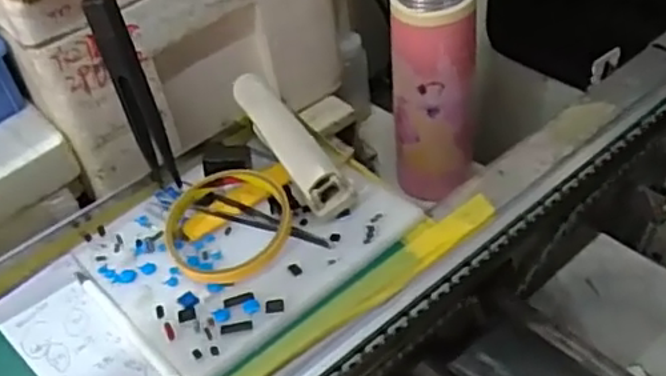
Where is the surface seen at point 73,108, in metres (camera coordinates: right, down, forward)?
(-0.185, -0.057, 0.528)

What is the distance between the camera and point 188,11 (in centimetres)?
55.1

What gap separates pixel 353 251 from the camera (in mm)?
470

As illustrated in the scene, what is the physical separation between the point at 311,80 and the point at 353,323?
0.908ft

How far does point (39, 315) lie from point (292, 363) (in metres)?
0.17

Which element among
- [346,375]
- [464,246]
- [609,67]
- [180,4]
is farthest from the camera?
[609,67]

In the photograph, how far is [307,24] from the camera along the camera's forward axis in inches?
24.49

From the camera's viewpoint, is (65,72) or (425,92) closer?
(65,72)

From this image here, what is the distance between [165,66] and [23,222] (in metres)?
0.16

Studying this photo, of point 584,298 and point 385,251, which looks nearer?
point 385,251

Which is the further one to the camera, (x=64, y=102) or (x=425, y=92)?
(x=425, y=92)

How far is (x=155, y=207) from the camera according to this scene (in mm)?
518

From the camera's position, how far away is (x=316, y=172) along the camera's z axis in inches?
19.01

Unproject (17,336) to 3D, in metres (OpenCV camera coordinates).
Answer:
(-0.201, 0.094, 0.463)

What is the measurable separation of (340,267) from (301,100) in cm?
23.7

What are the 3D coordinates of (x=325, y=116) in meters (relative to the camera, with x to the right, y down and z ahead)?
(-0.007, -0.064, 0.676)

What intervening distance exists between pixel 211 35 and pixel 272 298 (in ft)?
0.77

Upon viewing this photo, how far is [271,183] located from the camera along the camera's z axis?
496 mm

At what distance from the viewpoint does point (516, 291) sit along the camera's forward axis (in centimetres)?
56.1

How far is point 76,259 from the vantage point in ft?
1.62

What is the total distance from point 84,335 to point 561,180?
1.101 ft

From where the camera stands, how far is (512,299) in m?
0.55

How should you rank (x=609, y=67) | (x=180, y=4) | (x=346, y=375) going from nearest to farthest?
1. (x=346, y=375)
2. (x=180, y=4)
3. (x=609, y=67)
